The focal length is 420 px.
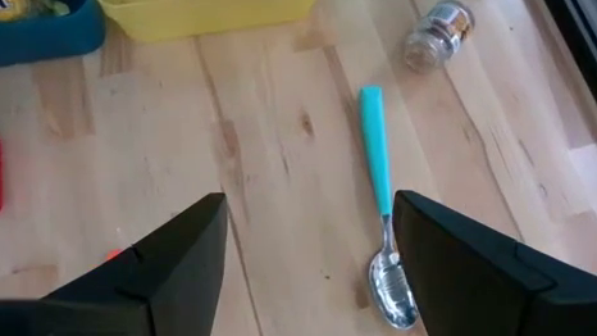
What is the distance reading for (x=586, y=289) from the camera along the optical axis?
0.211ft

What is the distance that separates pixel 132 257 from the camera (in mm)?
70

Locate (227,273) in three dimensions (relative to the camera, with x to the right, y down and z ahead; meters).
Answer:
(-0.055, 0.081, 0.323)

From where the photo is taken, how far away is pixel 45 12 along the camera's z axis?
316 millimetres

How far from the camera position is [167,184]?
0.33 m

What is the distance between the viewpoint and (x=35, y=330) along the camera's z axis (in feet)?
0.12

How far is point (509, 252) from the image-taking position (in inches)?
2.99

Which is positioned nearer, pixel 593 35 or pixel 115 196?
pixel 115 196

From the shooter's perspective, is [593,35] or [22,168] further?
[593,35]

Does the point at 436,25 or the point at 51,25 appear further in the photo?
the point at 436,25

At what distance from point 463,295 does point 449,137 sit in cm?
31.3

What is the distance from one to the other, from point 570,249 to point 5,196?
1.517 feet

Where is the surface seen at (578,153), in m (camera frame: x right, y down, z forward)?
(0.254, -0.014, 0.387)

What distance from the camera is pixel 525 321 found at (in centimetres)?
6.6

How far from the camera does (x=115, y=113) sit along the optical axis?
13.32 inches

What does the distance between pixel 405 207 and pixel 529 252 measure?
3.9 centimetres

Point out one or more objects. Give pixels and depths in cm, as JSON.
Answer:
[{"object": "teal spoon", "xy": [379, 167], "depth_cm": 34.7}]
